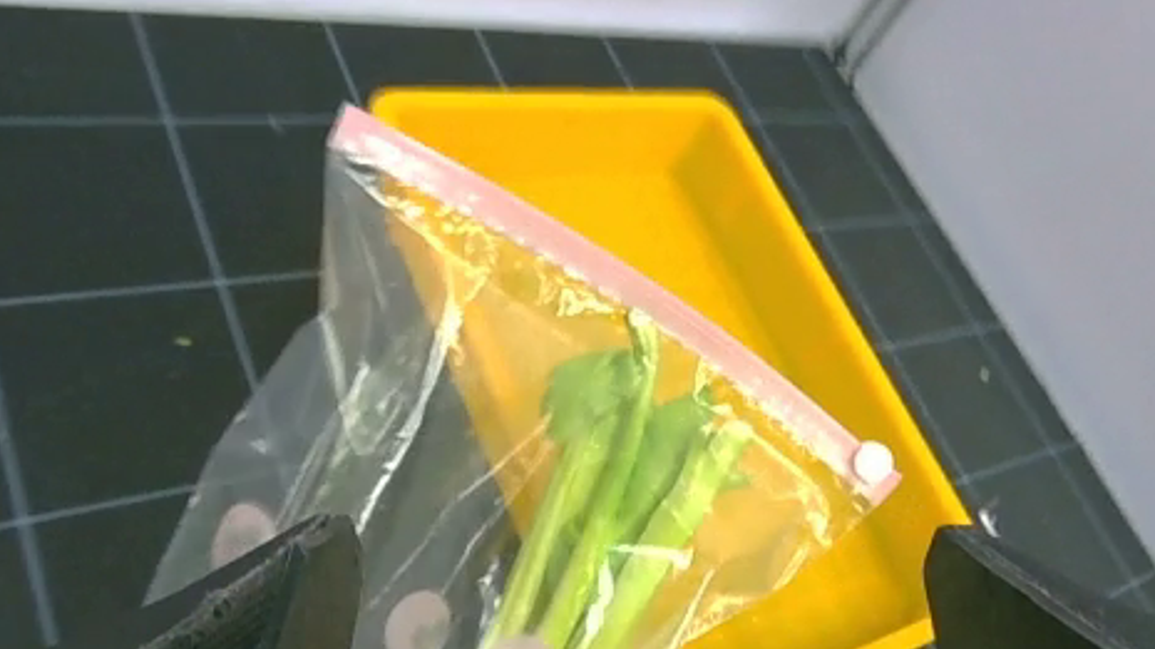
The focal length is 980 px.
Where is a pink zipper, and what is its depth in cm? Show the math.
Location: (361, 133)
Edges: (340, 113), (897, 482)
Span in the image = sqrt((897 - 340)**2 + (482 - 113)**2) = 668 px
True span ~ 25.7 cm
Distance from the camera = focal length * true span / span in the image = 980 * 25.7 / 668 = 37.7 cm
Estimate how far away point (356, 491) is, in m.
0.341
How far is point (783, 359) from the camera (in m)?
0.619
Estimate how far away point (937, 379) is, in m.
0.698
